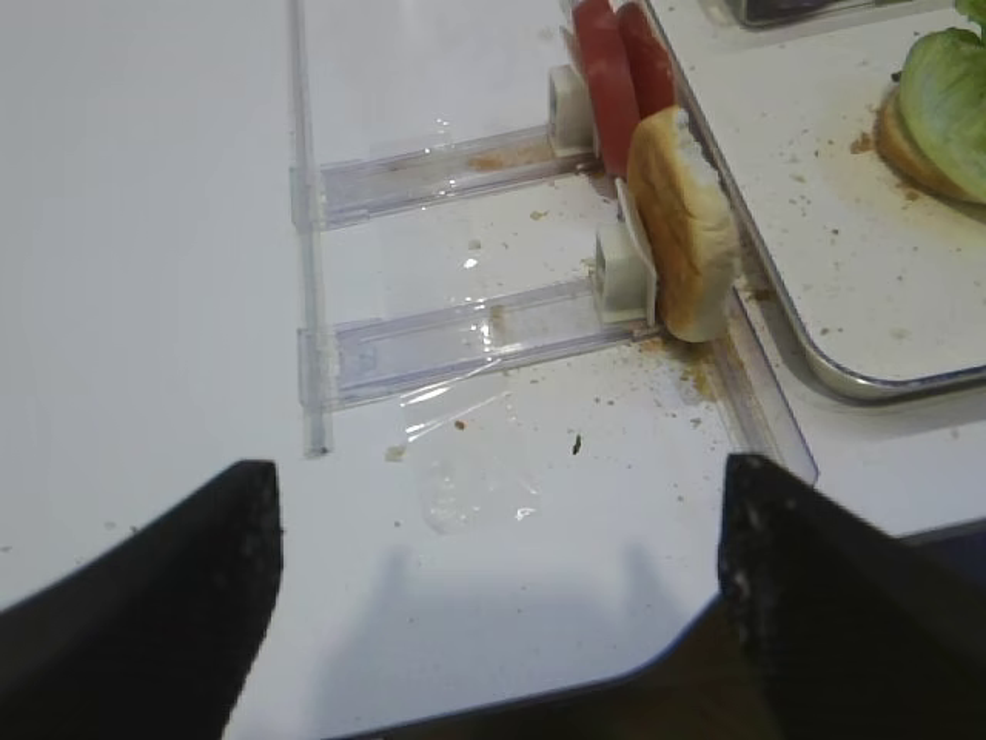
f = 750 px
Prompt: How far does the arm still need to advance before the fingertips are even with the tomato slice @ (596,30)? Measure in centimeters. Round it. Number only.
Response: 24

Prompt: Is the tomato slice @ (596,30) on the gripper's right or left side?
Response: right

